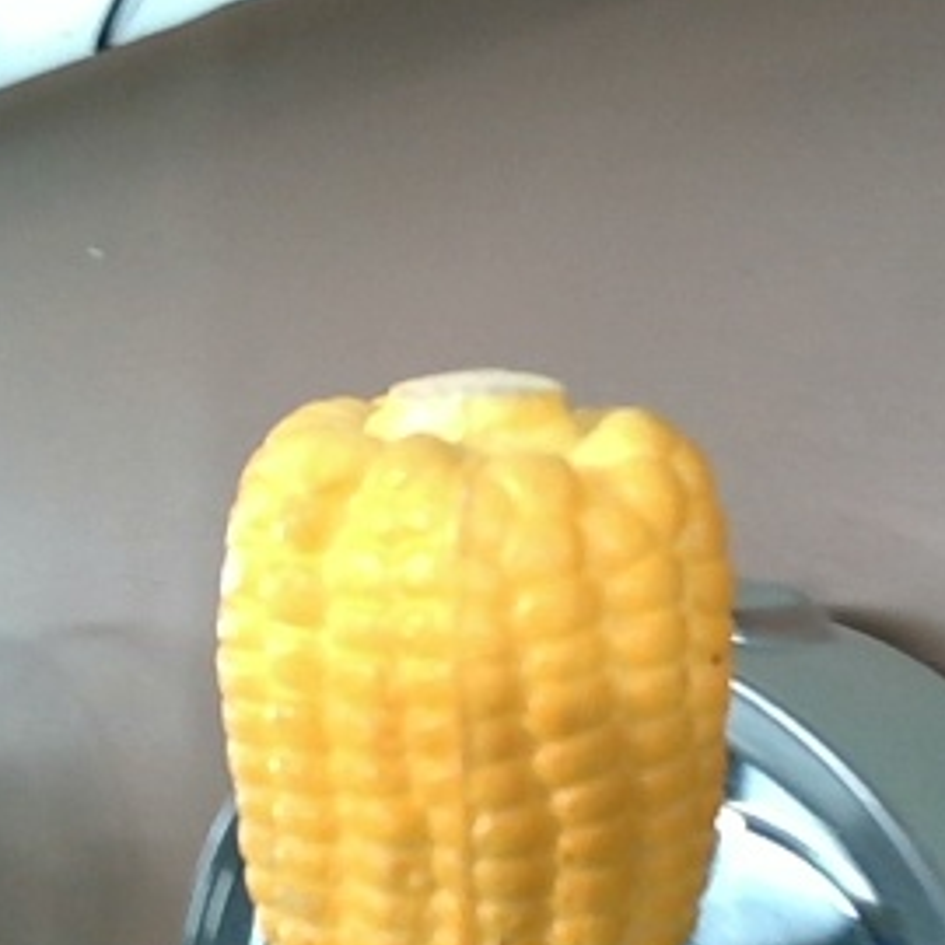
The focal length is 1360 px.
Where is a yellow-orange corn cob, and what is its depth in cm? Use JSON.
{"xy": [477, 572], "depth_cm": 11.2}
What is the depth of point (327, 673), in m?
0.11
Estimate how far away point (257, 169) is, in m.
0.59
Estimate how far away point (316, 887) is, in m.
0.12
